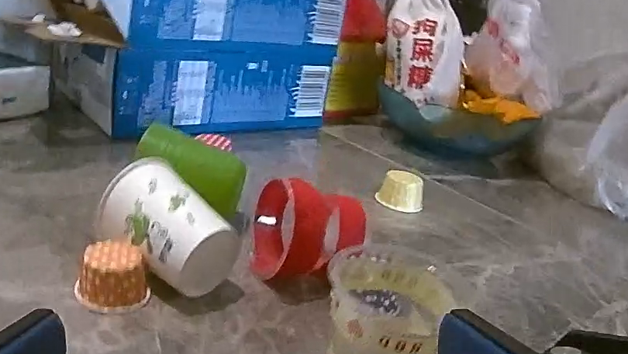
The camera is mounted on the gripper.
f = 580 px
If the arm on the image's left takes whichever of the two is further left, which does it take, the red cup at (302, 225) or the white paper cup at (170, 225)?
the white paper cup
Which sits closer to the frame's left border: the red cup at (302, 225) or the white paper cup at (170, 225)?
the white paper cup
